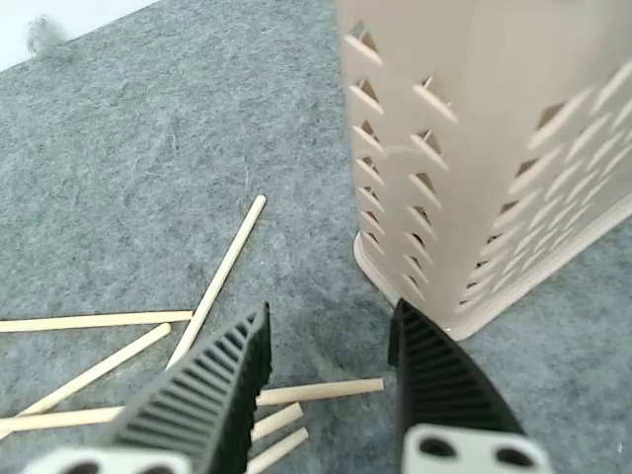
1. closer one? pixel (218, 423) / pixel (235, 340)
Of pixel (235, 340) and pixel (218, 423), the one nearer the lens is pixel (218, 423).
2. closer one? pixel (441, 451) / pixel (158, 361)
Of pixel (158, 361) and pixel (441, 451), the one nearer the lens is pixel (441, 451).
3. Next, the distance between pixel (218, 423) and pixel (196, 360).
As the crow flies, pixel (218, 423) to pixel (196, 360) is 0.7 inches.
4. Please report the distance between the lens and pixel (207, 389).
From the lens, pixel (207, 389) is about 3.6 inches away.
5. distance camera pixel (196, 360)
Pixel (196, 360) lies at roughly 3.9 inches from the camera.
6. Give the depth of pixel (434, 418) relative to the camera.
The camera is separated from pixel (434, 418) by 3.3 inches.
